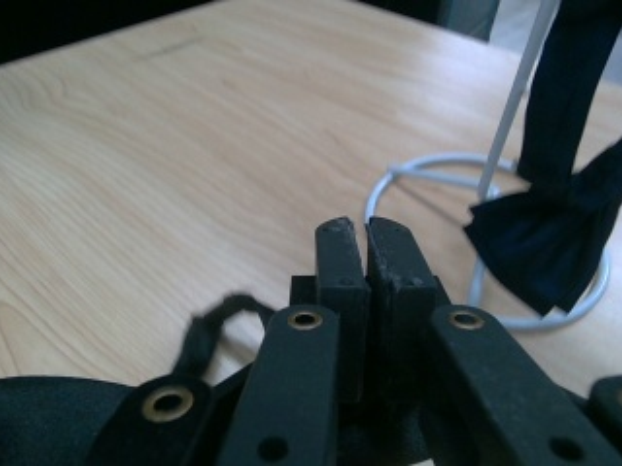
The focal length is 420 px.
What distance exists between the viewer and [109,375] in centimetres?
18.4

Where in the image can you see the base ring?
(411, 179)

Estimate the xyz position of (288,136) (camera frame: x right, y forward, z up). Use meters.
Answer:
(-0.016, 0.309, 0.070)

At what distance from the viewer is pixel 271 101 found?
34.4 cm

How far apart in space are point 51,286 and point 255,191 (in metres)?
0.121

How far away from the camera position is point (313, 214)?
0.253m

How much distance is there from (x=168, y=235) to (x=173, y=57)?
0.781 ft

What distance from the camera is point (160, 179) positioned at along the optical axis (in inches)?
10.80

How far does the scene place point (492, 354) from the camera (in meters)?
0.062

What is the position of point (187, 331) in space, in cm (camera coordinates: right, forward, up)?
(-5.7, 19.9, -4.6)

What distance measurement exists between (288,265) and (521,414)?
18.0 centimetres

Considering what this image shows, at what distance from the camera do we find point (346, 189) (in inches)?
10.59

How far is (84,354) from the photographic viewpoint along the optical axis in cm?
19.0

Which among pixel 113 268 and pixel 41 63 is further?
pixel 41 63

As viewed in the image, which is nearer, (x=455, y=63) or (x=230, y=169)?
(x=230, y=169)

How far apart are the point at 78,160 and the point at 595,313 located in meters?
0.322

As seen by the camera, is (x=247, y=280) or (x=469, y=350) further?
(x=247, y=280)

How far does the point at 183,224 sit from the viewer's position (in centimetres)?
24.6
